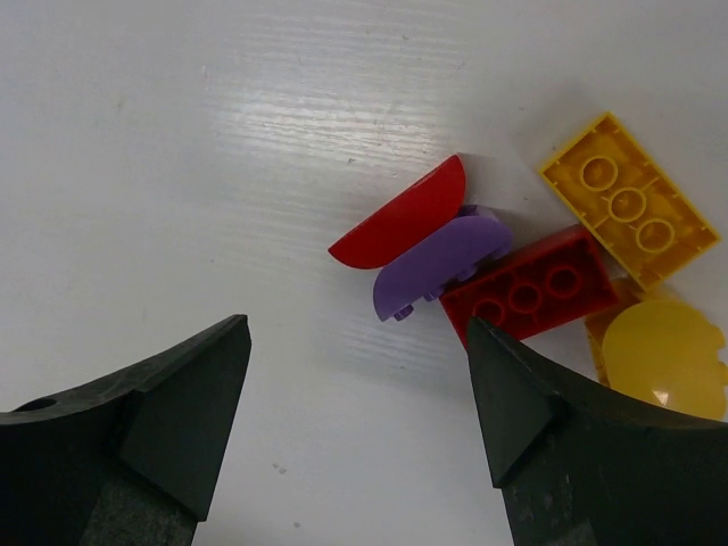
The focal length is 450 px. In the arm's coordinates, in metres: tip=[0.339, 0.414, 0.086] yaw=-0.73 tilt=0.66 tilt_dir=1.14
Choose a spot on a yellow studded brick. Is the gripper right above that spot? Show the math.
Yellow studded brick: at (626, 200)
Spot straight below the gripper: (380, 294)
Gap right in the image ≈ 0.091 m
Gap up in the image ≈ 0.040 m
Image right, in the arm's axes = (cos(yaw), sin(yaw)) = (cos(-0.73), sin(-0.73)) = (0.745, -0.667)
Image up, in the arm's axes = (-sin(yaw), cos(yaw)) = (0.667, 0.745)
Move = gap right × image right + gap up × image up = 0.091 × (0.745, -0.667) + 0.040 × (0.667, 0.745) = (0.094, -0.031) m
Target = tip + move = (0.339, 0.414) + (0.094, -0.031) = (0.433, 0.383) m
Length of the move = √(0.094² + (-0.031)²) = 0.099 m
Lined up (within 0.02 m)? 0.099 ≥ 0.02, so no
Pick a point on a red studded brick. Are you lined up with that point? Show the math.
Red studded brick: at (529, 294)
Spot straight below the gripper: (380, 294)
Gap right in the image ≈ 0.060 m
Gap up in the image ≈ 0.001 m
Image right, in the arm's axes = (cos(yaw), sin(yaw)) = (cos(-0.73), sin(-0.73)) = (0.745, -0.667)
Image up, in the arm's axes = (-sin(yaw), cos(yaw)) = (0.667, 0.745)
Move = gap right × image right + gap up × image up = 0.060 × (0.745, -0.667) + 0.001 × (0.667, 0.745) = (0.045, -0.039) m
Target = tip + move = (0.339, 0.414) + (0.045, -0.039) = (0.384, 0.375) m
Length of the move = √(0.045² + (-0.039)²) = 0.060 m
Lined up (within 0.02 m)? 0.060 ≥ 0.02, so no
